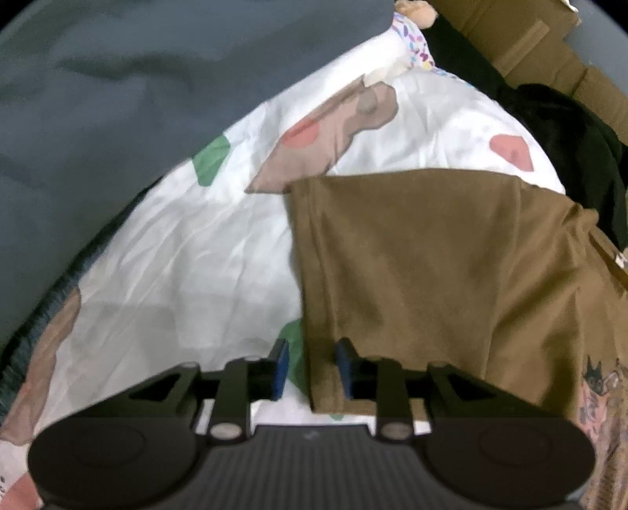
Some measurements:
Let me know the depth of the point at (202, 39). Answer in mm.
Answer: ~137mm
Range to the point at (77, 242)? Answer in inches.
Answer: ~7.1in
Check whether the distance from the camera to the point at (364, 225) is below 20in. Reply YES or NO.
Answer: YES
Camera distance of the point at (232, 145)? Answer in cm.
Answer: ~24.1cm
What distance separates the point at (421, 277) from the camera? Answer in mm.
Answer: ~208mm
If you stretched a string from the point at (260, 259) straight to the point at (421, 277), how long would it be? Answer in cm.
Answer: ~12.4cm
